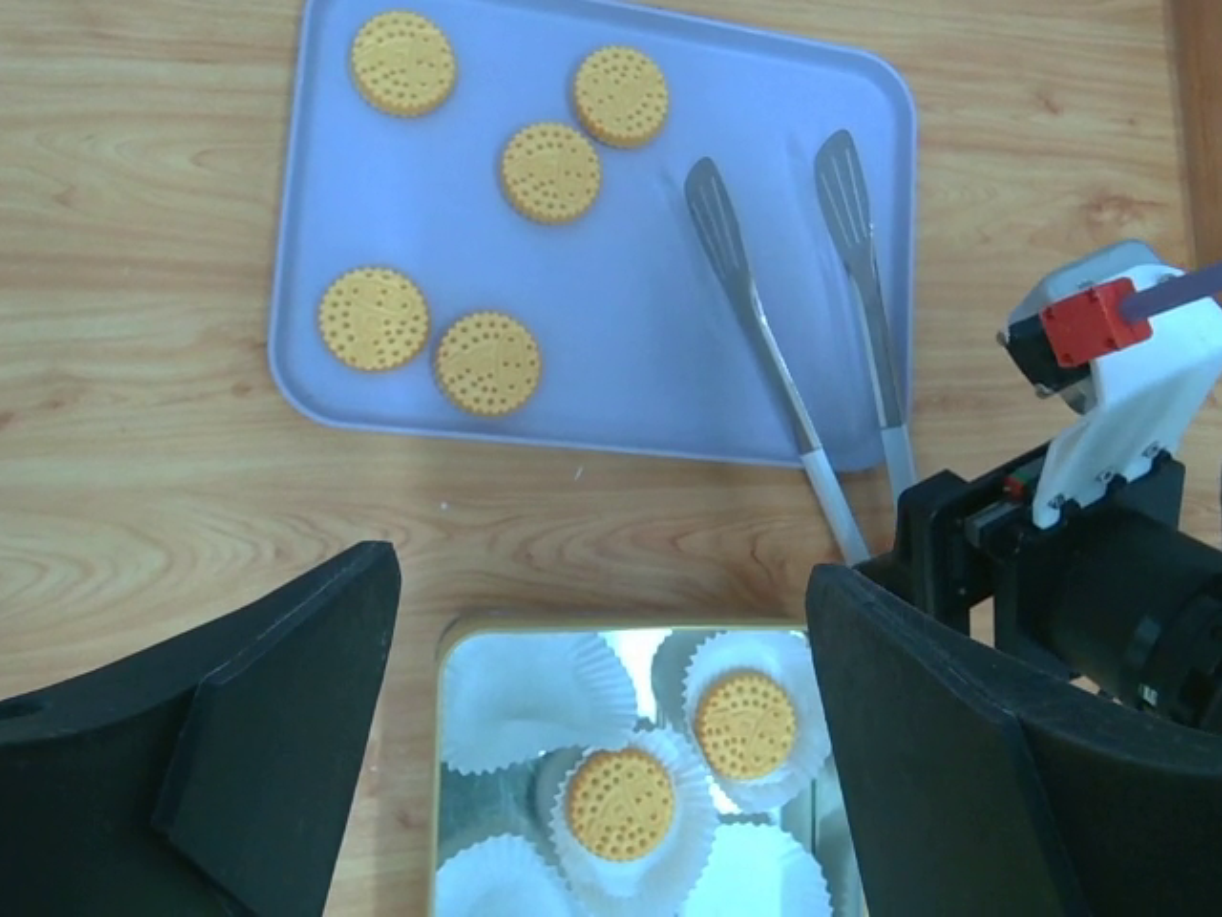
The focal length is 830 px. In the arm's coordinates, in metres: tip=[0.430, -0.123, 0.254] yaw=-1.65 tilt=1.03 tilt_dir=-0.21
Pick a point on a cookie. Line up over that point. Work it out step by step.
Cookie: at (405, 67)
Where the gripper would land: (499, 579)
Error right in the image ~ -0.053 m
Error up in the image ~ 0.233 m
Image right, in the arm's axes = (cos(yaw), sin(yaw)) = (cos(-1.65), sin(-1.65)) = (-0.079, -0.997)
Image up, in the arm's axes = (-sin(yaw), cos(yaw)) = (0.997, -0.079)
Move = error right * image right + error up * image up = -0.053 * (-0.079, -0.997) + 0.233 * (0.997, -0.079) = (0.236, 0.034) m
Target = tip + move = (0.430, -0.123) + (0.236, 0.034) = (0.666, -0.089) m
Distance to move = sqrt(0.236**2 + 0.034**2) = 0.238 m
Lined up to begin with (within 0.02 m)? 0.238 >= 0.02, so no
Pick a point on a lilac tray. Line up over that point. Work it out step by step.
Lilac tray: at (652, 390)
Where the gripper would land: (499, 579)
Error right in the image ~ 0.071 m
Error up in the image ~ 0.091 m
Image right, in the arm's axes = (cos(yaw), sin(yaw)) = (cos(-1.65), sin(-1.65)) = (-0.079, -0.997)
Image up, in the arm's axes = (-sin(yaw), cos(yaw)) = (0.997, -0.079)
Move = error right * image right + error up * image up = 0.071 * (-0.079, -0.997) + 0.091 * (0.997, -0.079) = (0.085, -0.078) m
Target = tip + move = (0.430, -0.123) + (0.085, -0.078) = (0.515, -0.201) m
Distance to move = sqrt(0.085**2 + (-0.078)**2) = 0.115 m
Lined up to begin with (within 0.02 m)? 0.115 >= 0.02, so no
